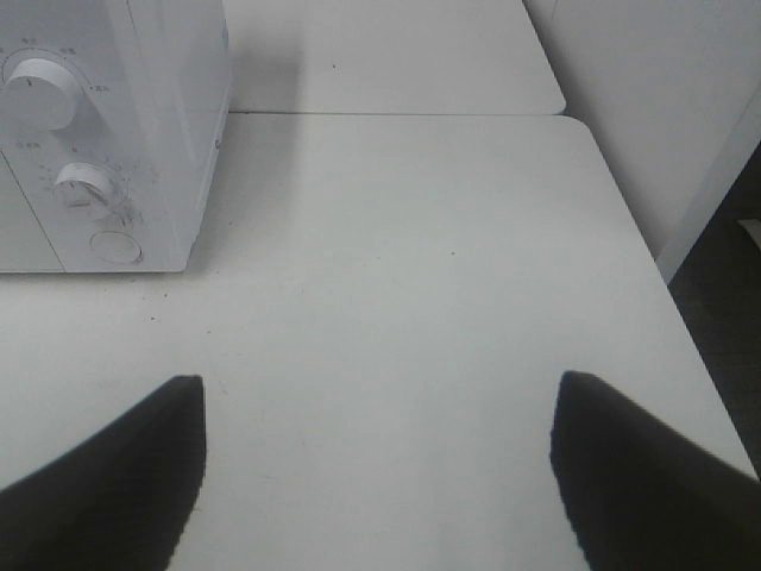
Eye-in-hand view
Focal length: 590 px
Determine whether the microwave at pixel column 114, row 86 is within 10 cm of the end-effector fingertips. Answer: nope
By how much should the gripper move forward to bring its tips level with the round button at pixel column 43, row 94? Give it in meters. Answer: 0.248 m
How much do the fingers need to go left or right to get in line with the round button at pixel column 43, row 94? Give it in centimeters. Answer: left 18.3 cm
